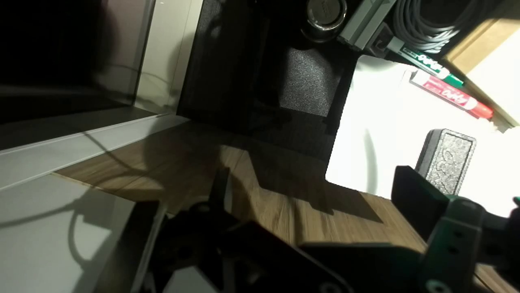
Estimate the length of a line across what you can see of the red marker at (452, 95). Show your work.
True span ≈ 12.5 cm
Edges: (412, 74), (491, 116)
Span in pixels = sqrt((491 - 412)^2 + (116 - 74)^2) = 89 px
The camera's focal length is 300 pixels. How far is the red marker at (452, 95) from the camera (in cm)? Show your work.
Distance = focal length * true span / span in pixels = 300 * 12.5 / 89 = 42.1 cm
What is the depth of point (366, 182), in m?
0.45
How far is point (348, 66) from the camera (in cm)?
48.5
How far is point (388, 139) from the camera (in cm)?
45.1
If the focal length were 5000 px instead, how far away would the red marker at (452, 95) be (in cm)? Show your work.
Distance = focal length * true span / span in pixels = 5000 * 12.5 / 89 = 702.2 cm
